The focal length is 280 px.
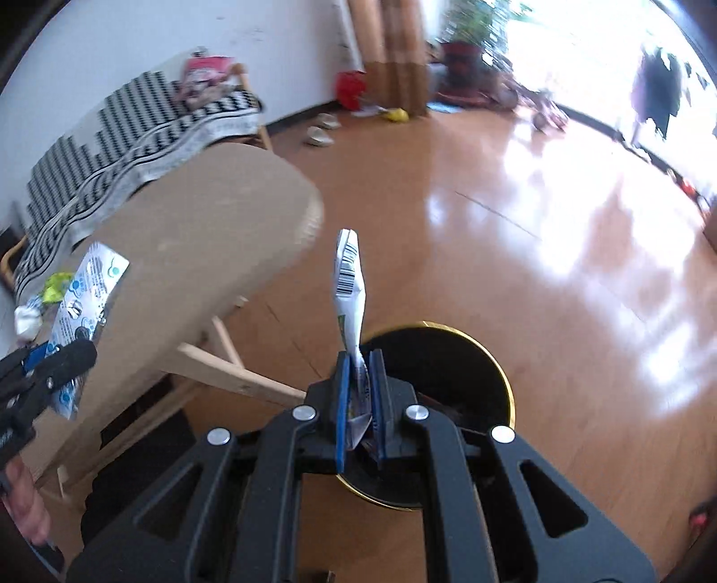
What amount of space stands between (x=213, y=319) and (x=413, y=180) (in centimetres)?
104.0

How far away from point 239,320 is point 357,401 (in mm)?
706

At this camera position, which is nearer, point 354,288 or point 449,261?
point 354,288

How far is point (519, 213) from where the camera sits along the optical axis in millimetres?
857

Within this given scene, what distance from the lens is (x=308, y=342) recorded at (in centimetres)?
66.0

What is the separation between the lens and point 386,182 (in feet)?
3.489

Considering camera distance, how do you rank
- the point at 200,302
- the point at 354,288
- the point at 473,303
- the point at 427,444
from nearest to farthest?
the point at 427,444
the point at 354,288
the point at 200,302
the point at 473,303

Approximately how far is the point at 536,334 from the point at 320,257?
2.143 ft

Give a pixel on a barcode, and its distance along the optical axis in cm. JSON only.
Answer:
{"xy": [348, 283], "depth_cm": 10.3}

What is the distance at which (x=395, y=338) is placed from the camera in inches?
14.66

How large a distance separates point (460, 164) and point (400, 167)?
27.9 cm

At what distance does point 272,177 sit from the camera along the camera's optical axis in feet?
0.989

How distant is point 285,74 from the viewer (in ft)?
4.950

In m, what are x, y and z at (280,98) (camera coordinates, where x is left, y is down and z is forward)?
(0.599, -1.474, 1.625)

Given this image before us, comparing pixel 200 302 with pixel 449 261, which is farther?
pixel 449 261

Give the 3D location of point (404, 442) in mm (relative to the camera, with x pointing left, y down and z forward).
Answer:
(-13, 42, 69)

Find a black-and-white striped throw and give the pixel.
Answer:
(135, 130)

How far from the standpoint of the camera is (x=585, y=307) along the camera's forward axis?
1.928 feet

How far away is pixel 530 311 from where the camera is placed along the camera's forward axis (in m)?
0.619
